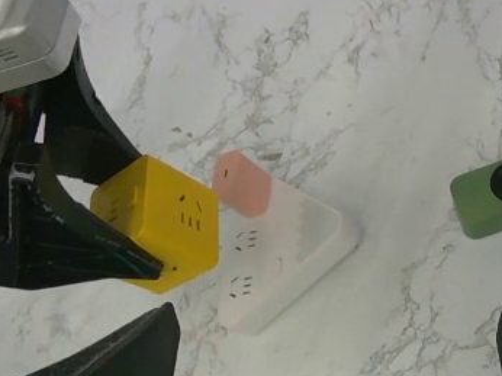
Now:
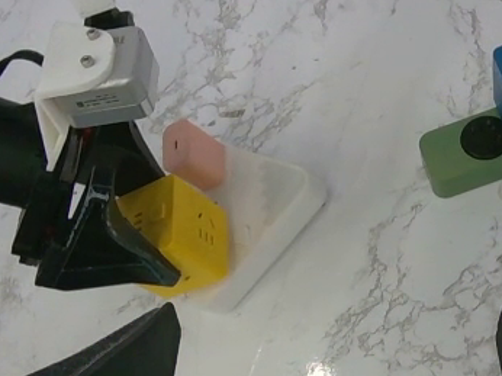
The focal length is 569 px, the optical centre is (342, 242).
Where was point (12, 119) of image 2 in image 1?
moved
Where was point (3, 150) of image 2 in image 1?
moved
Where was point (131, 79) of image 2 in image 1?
moved
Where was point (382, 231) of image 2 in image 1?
[414, 271]
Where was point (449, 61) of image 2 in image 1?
[478, 106]
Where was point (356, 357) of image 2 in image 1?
out of view
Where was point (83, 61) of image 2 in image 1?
moved
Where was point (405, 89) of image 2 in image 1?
[436, 133]
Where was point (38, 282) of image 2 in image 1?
moved
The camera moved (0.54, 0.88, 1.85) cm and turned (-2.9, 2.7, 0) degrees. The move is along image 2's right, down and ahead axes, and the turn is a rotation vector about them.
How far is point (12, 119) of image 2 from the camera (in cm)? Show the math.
Same point in image 1: it moved, so can't triangulate
Depth ≈ 29.5 cm
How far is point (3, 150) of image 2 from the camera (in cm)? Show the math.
Same point in image 1: it moved, so can't triangulate
Depth ≈ 29.1 cm
